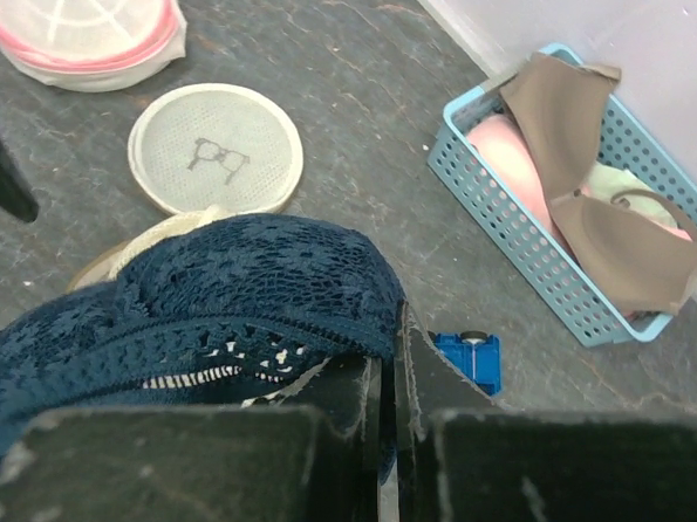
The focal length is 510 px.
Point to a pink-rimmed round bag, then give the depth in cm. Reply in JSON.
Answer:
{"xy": [79, 16], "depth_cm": 49.0}

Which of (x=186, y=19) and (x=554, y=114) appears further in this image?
(x=186, y=19)

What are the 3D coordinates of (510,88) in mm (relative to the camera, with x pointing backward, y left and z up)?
(-514, -170, 181)

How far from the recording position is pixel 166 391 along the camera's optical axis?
12.5cm

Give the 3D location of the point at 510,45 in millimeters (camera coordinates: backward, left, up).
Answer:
(-618, -204, 272)

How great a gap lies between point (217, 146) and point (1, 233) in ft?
0.64

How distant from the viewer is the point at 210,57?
0.55 metres

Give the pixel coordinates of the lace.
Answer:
(196,293)

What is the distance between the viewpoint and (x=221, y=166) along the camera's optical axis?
50.8 centimetres

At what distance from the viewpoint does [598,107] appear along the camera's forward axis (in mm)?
547

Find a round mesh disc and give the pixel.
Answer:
[216, 149]

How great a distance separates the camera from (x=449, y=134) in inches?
19.53

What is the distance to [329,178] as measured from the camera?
530mm

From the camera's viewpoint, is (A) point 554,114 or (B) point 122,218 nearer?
(B) point 122,218

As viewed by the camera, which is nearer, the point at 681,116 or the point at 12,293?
the point at 12,293

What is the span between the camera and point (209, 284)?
132 mm

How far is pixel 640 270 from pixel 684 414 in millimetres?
180

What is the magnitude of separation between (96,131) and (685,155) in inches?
23.84

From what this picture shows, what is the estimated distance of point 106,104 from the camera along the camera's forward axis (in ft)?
1.67

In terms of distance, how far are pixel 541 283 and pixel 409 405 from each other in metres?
0.47
